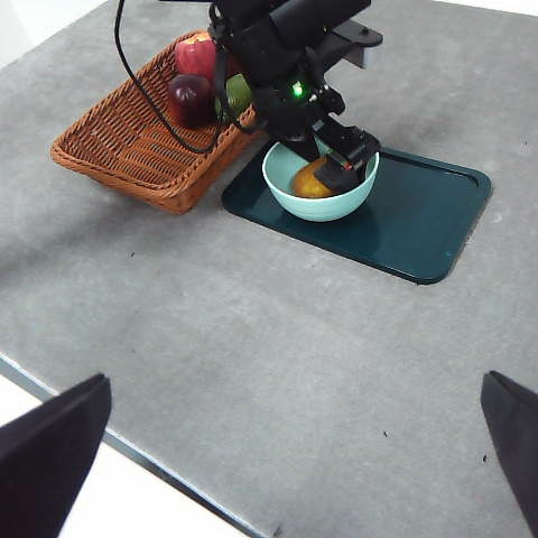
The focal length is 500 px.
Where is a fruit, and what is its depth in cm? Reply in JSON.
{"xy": [191, 94], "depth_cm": 61.6}
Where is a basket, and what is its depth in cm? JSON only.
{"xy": [119, 145], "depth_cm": 64.1}
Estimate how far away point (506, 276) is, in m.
0.48
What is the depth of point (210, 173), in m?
0.57
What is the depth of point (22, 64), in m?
0.83
